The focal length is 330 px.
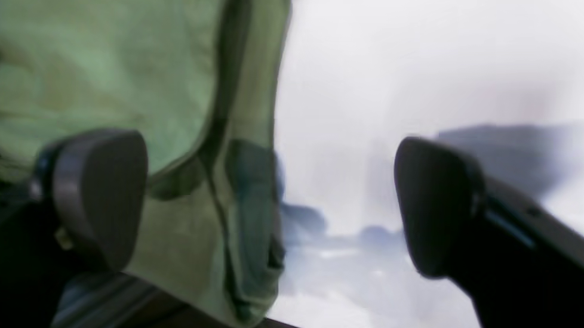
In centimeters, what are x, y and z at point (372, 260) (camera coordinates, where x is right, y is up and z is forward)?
(3.9, -4.8, 16.2)

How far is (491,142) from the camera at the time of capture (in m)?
0.131

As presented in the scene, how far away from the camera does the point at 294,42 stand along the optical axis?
150mm

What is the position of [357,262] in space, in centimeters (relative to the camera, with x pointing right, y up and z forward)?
(3.3, -5.0, 16.6)

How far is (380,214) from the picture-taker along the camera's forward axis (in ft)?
0.506

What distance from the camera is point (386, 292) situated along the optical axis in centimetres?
16.3

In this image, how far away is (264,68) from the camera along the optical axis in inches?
6.10

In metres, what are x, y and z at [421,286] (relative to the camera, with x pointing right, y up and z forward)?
(0.060, -0.058, 0.155)

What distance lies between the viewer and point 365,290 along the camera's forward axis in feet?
0.552

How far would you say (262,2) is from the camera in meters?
0.145

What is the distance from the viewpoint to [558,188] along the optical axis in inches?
4.98

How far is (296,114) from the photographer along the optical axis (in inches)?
6.19
